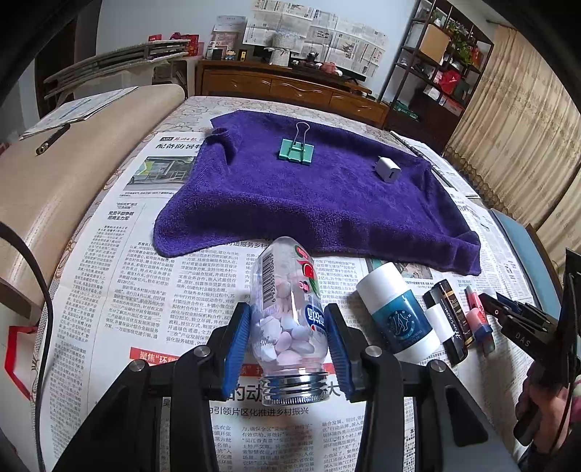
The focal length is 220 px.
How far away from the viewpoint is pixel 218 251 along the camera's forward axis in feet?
0.544

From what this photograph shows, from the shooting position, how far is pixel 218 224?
0.164 m

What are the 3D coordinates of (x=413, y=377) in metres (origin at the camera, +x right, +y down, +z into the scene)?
(0.046, 0.045, 0.062)

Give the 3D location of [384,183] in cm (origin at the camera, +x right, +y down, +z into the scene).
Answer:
(13.9, -9.9, 28.6)

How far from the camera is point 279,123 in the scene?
28.5cm

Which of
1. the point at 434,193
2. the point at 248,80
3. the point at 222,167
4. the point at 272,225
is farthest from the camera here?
the point at 248,80

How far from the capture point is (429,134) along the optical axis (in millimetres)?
1953

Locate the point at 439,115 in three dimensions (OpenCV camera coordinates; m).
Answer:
(1.751, -1.570, 1.743)

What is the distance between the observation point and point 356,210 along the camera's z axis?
0.229 meters

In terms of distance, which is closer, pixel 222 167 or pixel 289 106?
pixel 222 167

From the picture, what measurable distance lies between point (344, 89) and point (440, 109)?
3.967 feet

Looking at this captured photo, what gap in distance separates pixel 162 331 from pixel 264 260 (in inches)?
3.23

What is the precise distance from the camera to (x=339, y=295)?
16.5 cm

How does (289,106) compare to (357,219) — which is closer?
(357,219)

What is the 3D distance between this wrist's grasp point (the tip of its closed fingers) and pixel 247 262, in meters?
0.053

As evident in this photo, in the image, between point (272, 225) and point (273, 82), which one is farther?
point (273, 82)

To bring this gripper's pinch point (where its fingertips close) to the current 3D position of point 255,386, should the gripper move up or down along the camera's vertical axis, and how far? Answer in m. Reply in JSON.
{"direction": "down", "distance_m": 0.045}

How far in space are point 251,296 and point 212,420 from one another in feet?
0.260

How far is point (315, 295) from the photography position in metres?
0.104

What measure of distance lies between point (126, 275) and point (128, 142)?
0.208m

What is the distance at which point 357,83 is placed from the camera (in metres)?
1.611

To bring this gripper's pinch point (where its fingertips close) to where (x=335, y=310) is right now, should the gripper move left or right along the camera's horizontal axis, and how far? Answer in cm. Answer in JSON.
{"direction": "right", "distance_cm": 2.3}

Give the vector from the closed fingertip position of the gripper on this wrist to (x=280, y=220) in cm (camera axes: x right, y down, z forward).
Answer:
(-0.4, -5.9, 3.6)

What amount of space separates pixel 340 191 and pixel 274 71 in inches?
75.32

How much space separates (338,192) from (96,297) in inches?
10.01

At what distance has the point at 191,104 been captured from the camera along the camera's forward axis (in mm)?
366

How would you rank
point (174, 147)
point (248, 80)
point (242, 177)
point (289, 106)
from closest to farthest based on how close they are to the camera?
point (242, 177) < point (174, 147) < point (289, 106) < point (248, 80)
